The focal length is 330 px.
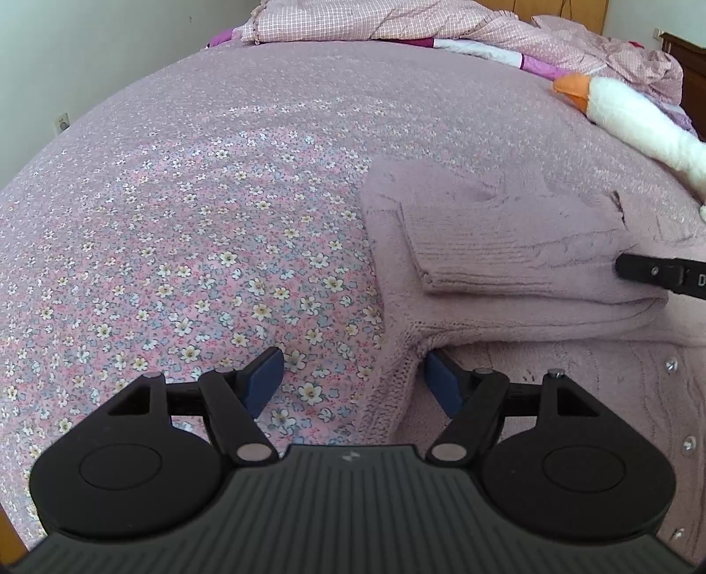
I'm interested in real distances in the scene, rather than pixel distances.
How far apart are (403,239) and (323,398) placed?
113 millimetres

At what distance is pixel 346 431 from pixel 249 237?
15.8 centimetres

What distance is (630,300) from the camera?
181 millimetres

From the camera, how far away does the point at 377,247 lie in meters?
0.219

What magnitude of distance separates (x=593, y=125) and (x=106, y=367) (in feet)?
2.771

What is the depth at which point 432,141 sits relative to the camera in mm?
358

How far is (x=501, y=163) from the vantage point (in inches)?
13.33

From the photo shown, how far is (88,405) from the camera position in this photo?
14.7cm

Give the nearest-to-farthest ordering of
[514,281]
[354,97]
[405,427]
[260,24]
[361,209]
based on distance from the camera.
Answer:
[405,427], [514,281], [361,209], [354,97], [260,24]

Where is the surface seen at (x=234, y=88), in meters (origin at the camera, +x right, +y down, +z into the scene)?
(-0.205, -0.328, 0.483)

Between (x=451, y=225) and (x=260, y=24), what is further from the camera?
(x=260, y=24)

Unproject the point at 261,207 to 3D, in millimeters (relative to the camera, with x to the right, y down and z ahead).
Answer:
(-78, -59, 272)

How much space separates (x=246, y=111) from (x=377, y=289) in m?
0.343

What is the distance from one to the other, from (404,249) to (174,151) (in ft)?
0.998

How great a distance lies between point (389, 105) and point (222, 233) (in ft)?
1.033

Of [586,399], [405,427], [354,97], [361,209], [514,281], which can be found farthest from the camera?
[354,97]

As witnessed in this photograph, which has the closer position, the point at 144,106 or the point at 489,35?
the point at 144,106

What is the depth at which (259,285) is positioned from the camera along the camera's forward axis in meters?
0.212

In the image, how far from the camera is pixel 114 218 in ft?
0.840

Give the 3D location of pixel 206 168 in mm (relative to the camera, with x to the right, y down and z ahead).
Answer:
(-153, -114, 310)

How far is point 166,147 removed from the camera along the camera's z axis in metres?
0.342

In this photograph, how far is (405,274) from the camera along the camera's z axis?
19.6 centimetres

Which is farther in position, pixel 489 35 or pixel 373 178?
pixel 489 35
